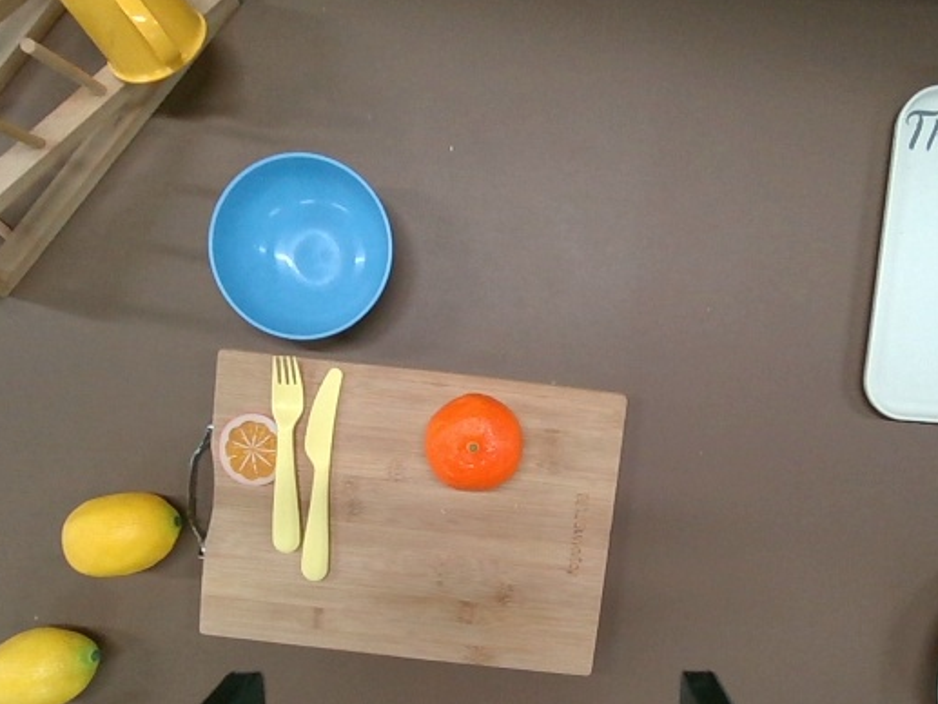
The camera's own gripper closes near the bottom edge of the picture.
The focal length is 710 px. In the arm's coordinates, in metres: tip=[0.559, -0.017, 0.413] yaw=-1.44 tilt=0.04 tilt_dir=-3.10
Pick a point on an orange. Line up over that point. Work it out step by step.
Orange: at (474, 432)
Going straight down, the gripper lands at: (507, 444)
Error right in the picture ≈ -0.024 m
Error up in the picture ≈ 0.010 m
Picture right, in the arm's axes = (cos(yaw), sin(yaw)) = (cos(-1.44), sin(-1.44)) = (0.130, -0.991)
Picture up, in the arm's axes = (-sin(yaw), cos(yaw)) = (0.991, 0.130)
Move = error right × picture right + error up × picture up = -0.024 × (0.130, -0.991) + 0.010 × (0.991, 0.130) = (0.007, 0.025) m
Goal = tip + move = (0.559, -0.017) + (0.007, 0.025) = (0.566, 0.008) m
Length of the move = √(0.007² + 0.025²) = 0.026 m
Lined up before the move (within 0.02 m)? 0.026 ≥ 0.02, so no
